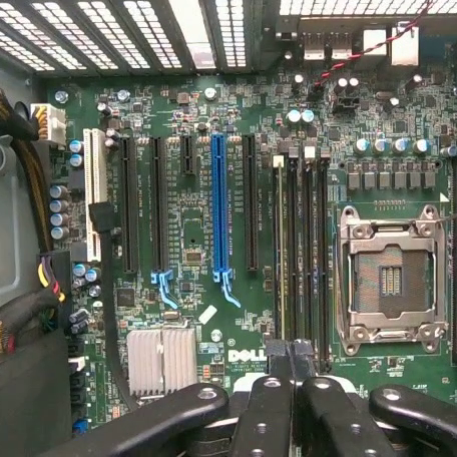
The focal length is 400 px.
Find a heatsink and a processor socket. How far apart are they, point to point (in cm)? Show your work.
Heatsink: at (162, 362), depth: about 26.5 cm
Processor socket: at (390, 266), depth: about 27.0 cm
Gap in the image plane: about 16.7 cm
Depth gap = 27.0 - 26.5 = 0.5 cm
Distance = sqrt(gap in the image plane^2 + depth gap^2) = sqrt(16.7^2 + 0.5^2) = 16.7 cm
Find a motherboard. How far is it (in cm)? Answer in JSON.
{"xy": [283, 201], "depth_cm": 26.8}
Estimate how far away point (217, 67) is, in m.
0.257
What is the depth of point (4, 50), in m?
0.217
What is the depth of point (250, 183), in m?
0.261
